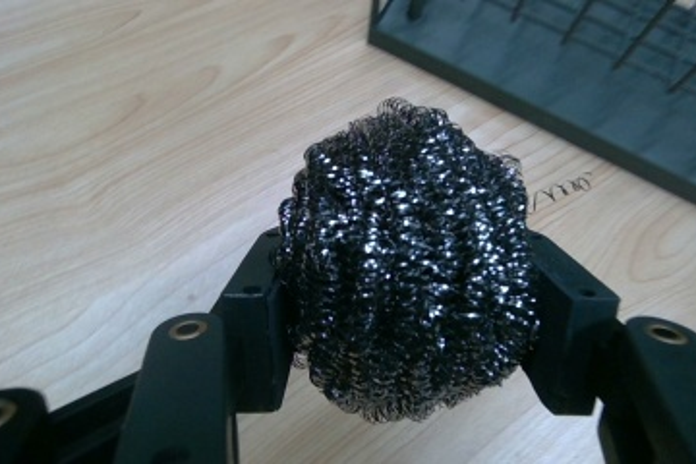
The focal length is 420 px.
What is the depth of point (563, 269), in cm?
8.1
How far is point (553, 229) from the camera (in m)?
0.216
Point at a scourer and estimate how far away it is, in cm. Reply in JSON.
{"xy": [405, 269], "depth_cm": 6.8}
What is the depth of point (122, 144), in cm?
21.1
